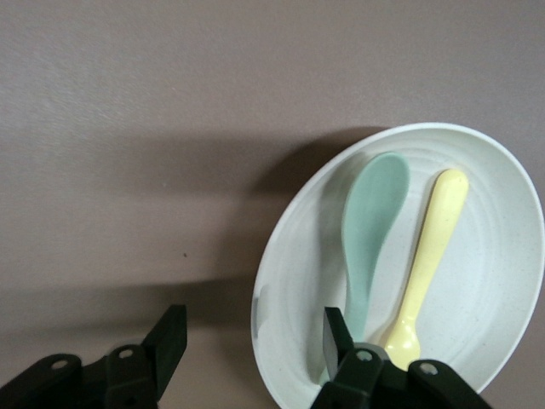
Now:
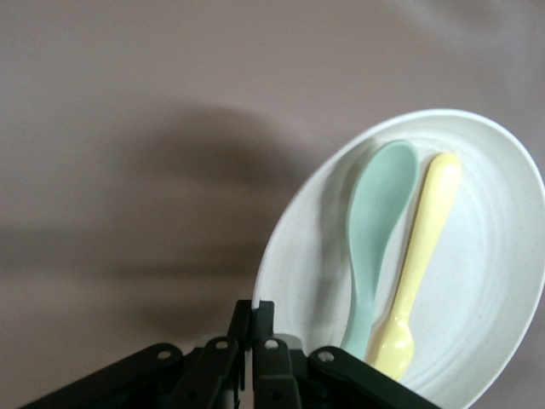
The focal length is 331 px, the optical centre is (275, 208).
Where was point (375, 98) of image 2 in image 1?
out of view
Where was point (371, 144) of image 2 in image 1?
moved
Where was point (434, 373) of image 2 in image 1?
out of view
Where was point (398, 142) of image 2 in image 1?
moved
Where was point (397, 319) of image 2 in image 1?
moved
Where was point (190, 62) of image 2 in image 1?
out of view
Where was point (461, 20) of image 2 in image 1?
out of view
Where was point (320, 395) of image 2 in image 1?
on the gripper
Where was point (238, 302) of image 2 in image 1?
on the gripper
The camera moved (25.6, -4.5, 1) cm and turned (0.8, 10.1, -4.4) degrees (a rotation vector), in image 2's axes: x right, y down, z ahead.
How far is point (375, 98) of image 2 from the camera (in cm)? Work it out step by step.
Same point in image 1: out of view, so can't triangulate
Depth ≈ 32.1 cm
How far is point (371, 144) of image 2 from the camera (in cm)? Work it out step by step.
Same point in image 1: it moved, so can't triangulate
Depth ≈ 15.3 cm
